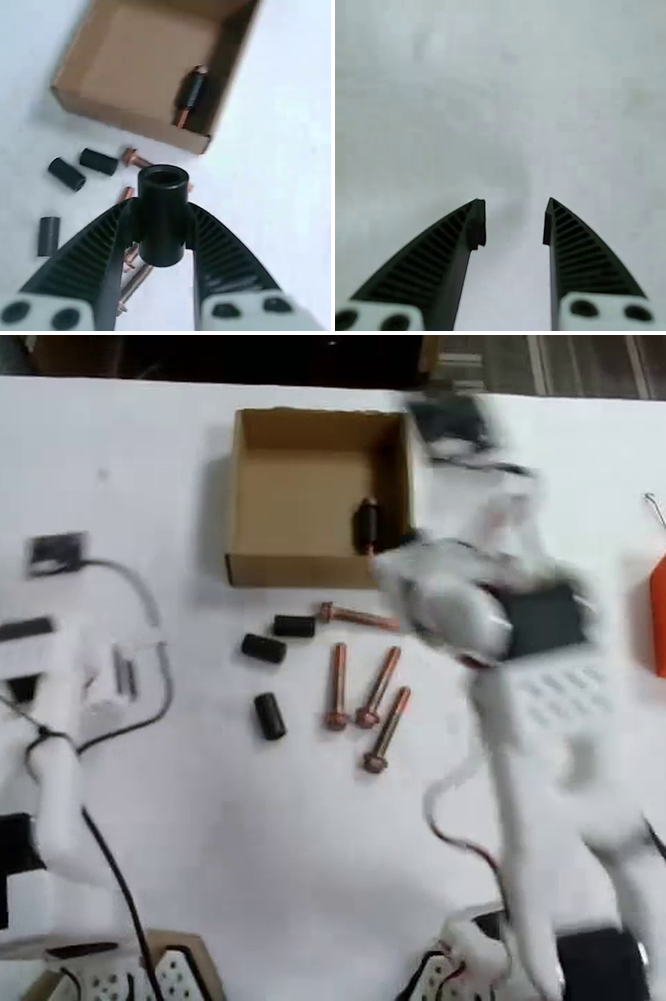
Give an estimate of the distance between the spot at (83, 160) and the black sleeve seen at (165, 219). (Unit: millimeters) Roughly 190mm.
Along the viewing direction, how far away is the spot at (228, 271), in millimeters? Roughly 92mm.
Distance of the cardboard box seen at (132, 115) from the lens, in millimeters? Roughly 272mm.
